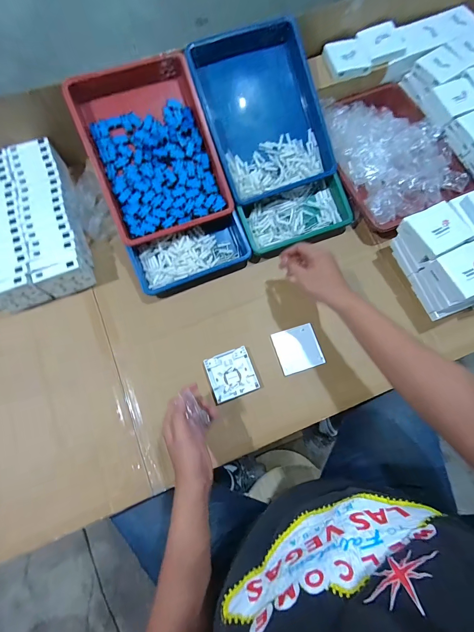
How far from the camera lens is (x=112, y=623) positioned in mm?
1061

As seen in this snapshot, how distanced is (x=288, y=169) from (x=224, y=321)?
0.353 meters

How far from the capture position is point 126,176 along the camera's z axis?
2.000 ft

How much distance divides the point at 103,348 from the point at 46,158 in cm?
40.8

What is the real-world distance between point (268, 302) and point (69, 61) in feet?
7.412

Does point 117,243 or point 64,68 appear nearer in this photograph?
point 117,243

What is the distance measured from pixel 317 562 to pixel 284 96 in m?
0.789

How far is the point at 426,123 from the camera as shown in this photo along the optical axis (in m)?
0.680

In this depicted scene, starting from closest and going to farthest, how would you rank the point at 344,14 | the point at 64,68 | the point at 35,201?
the point at 35,201
the point at 344,14
the point at 64,68

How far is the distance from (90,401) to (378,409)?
55.1cm

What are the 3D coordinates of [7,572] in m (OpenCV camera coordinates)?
(-0.807, 0.899, 1.074)

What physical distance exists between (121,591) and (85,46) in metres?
2.778

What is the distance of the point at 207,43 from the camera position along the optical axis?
58.1 centimetres

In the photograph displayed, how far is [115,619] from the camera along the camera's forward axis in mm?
1068

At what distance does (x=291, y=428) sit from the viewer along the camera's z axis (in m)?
0.575

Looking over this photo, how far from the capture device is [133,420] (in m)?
0.577

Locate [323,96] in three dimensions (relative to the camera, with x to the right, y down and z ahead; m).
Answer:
(0.197, -0.499, 0.696)

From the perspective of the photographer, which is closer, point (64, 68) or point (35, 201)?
point (35, 201)

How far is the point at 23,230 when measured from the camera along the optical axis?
588 millimetres

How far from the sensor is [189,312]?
62.8 cm

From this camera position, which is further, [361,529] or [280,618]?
[361,529]

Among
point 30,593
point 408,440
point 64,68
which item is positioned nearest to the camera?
point 408,440

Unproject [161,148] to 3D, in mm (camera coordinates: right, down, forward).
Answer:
(-147, -329, 599)
